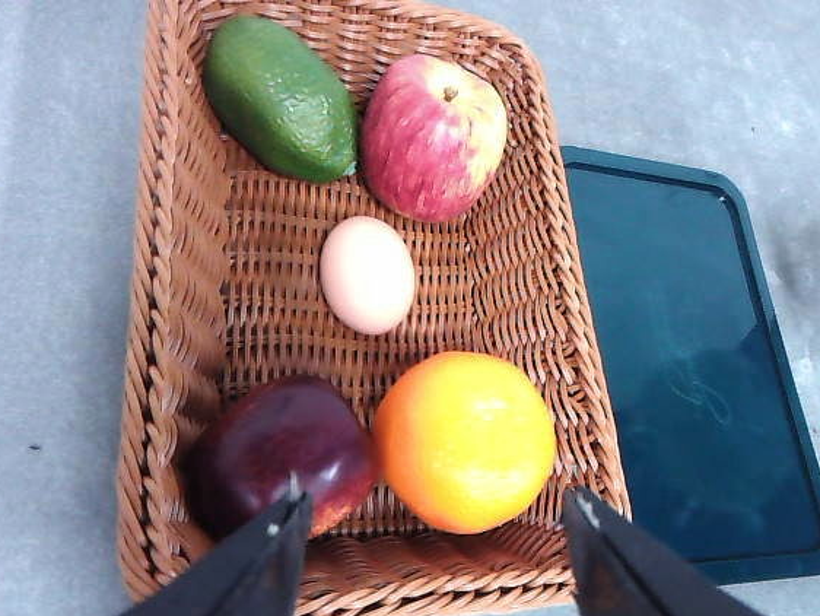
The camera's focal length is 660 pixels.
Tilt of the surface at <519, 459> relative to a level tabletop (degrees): 18
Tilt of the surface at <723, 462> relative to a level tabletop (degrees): 0
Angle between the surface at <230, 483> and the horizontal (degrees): 48
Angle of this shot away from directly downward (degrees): 31
